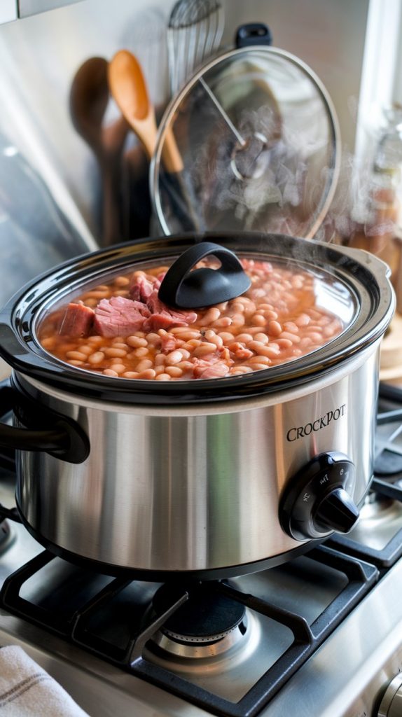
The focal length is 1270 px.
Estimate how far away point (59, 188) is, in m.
1.380
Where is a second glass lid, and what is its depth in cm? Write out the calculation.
Position in the image: (248, 148)
Edge pixels: (166, 234), (315, 76)
Size in pixels = √((315 − 166)² + (234 − 76)²) = 217 px
Real size ≈ 24.6 cm
Depth = focal length × real size / size in pixels = 1270 × 24.6 / 217 = 144.0 cm
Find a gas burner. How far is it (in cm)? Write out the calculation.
Position in the image: (199, 621)
Edge pixels: (155, 610), (246, 624)
Size in pixels = √((246 − 155)² + (624 − 610)²) = 92 px
Real size ≈ 7.9 cm
Depth = focal length × real size / size in pixels = 1270 × 7.9 / 92 = 109.1 cm
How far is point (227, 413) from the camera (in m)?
0.985
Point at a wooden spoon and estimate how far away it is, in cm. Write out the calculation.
Position in the image: (99, 138)
Edge pixels: (89, 57), (117, 241)
Size in pixels = √((117 − 89)² + (241 − 57)²) = 186 px
Real size ≈ 20.5 cm
Depth = focal length × real size / size in pixels = 1270 × 20.5 / 186 = 140.0 cm
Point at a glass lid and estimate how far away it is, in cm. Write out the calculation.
Position in the image: (195, 316)
Edge pixels: (35, 330), (356, 302)
Size in pixels = √((356 − 35)² + (330 − 302)²) = 322 px
Real size ≈ 28.2 cm
Depth = focal length × real size / size in pixels = 1270 × 28.2 / 322 = 111.2 cm
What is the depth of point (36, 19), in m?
1.299
